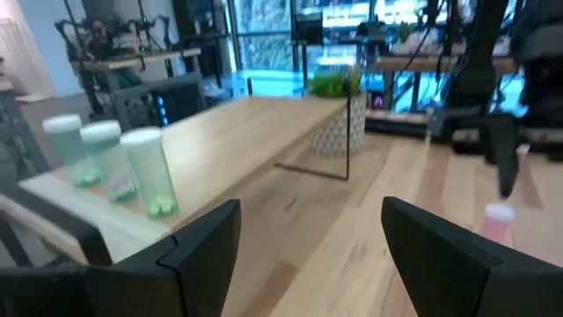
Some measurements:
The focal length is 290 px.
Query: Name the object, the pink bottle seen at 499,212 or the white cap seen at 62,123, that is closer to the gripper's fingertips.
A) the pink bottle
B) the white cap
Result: B)
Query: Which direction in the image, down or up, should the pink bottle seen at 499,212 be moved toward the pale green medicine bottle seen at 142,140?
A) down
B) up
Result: B)
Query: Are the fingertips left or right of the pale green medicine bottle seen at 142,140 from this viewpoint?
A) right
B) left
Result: A)
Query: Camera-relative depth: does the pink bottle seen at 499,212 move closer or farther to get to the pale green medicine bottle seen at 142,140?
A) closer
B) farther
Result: A)
